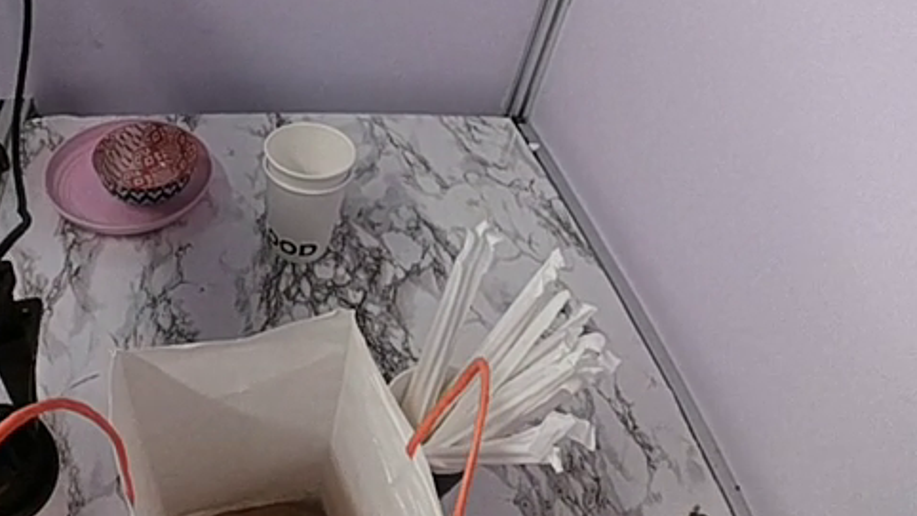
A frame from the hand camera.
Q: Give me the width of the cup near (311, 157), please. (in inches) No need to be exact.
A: 3
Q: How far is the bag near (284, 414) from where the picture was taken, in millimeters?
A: 345
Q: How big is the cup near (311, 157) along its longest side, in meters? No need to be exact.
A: 0.14
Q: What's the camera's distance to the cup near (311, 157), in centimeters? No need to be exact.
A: 65
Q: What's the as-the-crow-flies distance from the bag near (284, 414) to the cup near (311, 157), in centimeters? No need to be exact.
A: 35
